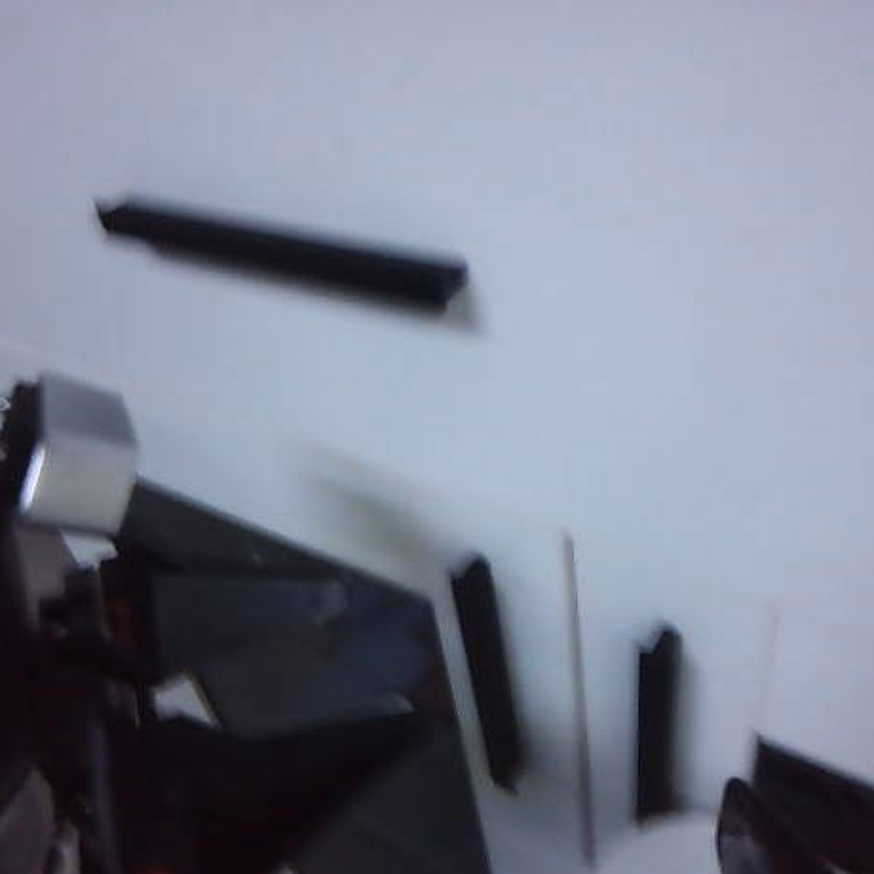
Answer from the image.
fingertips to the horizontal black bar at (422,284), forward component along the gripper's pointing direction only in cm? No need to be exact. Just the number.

16

